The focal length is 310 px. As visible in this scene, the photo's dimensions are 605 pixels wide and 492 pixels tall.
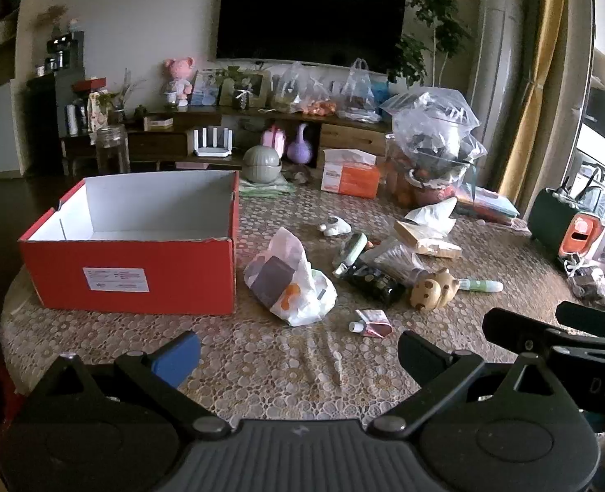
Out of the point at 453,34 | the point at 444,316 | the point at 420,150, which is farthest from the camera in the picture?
the point at 453,34

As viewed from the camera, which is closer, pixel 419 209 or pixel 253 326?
pixel 253 326

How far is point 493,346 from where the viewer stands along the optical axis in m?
0.357

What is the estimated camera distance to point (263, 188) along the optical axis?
2.263ft

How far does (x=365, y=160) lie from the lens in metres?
0.731

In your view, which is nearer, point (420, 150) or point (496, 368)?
point (496, 368)

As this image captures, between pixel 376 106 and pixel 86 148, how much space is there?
2145 millimetres

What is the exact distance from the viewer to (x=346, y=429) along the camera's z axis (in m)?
0.056

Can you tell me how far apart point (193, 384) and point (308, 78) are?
189.9cm

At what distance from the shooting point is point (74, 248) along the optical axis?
11.49 inches

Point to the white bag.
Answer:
[290, 282]

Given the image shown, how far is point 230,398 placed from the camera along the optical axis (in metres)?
0.272

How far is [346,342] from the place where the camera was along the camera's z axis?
35.0 cm

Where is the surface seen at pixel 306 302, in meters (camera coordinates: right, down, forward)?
(0.004, 0.066, 0.357)

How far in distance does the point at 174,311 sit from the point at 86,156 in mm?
2291

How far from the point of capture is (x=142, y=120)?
190.0cm

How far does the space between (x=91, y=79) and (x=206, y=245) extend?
2495mm

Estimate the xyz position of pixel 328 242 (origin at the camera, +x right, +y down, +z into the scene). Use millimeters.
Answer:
(46, -7, 543)
